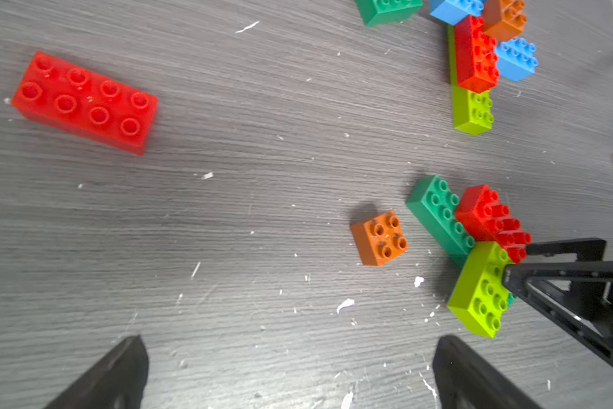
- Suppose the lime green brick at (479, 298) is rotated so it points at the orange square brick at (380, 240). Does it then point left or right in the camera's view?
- Left.
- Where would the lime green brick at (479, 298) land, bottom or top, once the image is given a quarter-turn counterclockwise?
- Top.
